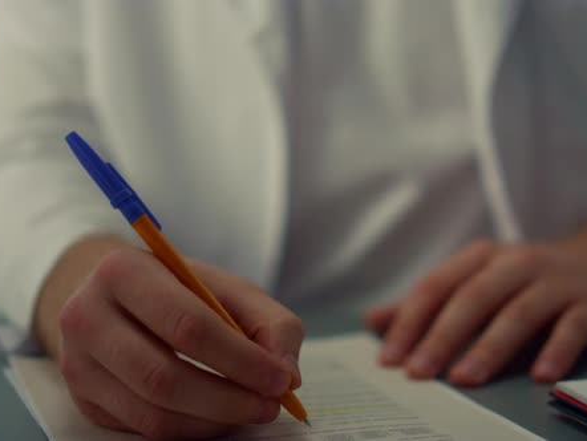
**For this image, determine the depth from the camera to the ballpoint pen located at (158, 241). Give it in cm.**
Roughly 42.1 centimetres.

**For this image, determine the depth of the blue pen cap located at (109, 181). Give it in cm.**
Roughly 41.9 centimetres.

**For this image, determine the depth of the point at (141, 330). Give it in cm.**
Roughly 42.0 centimetres.

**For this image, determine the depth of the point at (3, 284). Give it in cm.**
Roughly 57.3 centimetres.

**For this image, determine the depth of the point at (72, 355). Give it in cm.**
Roughly 43.3 centimetres.

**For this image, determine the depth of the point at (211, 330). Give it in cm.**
Roughly 40.3 centimetres.

